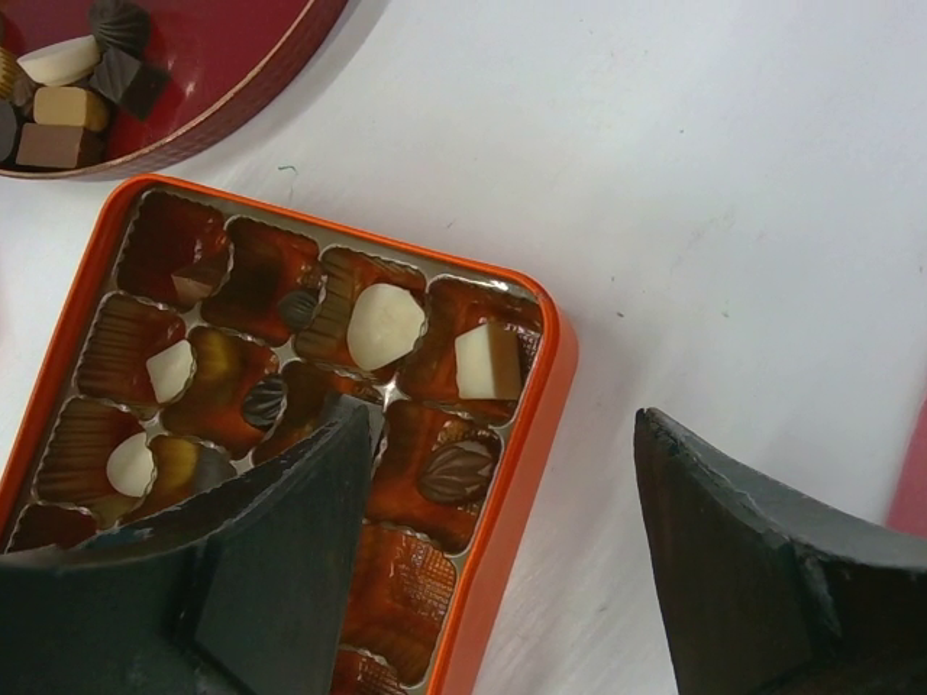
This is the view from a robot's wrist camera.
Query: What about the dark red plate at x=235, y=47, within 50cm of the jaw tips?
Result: Yes
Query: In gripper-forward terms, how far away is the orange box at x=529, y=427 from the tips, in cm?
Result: Still 2.3cm.
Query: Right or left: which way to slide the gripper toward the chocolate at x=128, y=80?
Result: It's left for the chocolate at x=128, y=80.
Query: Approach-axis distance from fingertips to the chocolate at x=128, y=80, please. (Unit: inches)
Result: 7.9in or so.
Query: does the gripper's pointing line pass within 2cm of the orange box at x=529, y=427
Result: No
